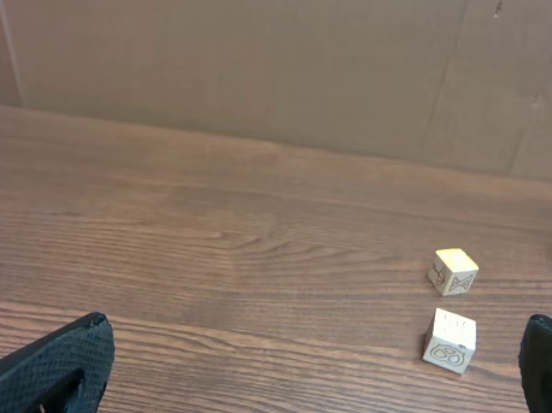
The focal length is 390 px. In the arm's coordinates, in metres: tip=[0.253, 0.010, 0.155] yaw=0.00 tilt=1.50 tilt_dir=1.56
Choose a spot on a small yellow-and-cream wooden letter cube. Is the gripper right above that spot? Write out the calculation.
Small yellow-and-cream wooden letter cube: pixel (452, 272)
Spot straight below the gripper: below the picture
Gap right in the picture: about 0.148 m
Gap up in the picture: about 0.203 m
Picture right, in the arm's axes = (cos(yaw), sin(yaw)) = (cos(0.00), sin(0.00)) = (1.000, 0.000)
Picture up, in the arm's axes = (-sin(yaw), cos(yaw)) = (0.000, 1.000)
Move = gap right * picture right + gap up * picture up = 0.148 * (1.000, 0.000) + 0.203 * (0.000, 1.000) = (0.148, 0.203) m
Target = tip + move = (0.253, 0.010) + (0.148, 0.203) = (0.401, 0.213) m
Distance to move = sqrt(0.148^2 + 0.203^2) = 0.251 m
Lined up (within 0.02 m)? 0.251 >= 0.02, so no
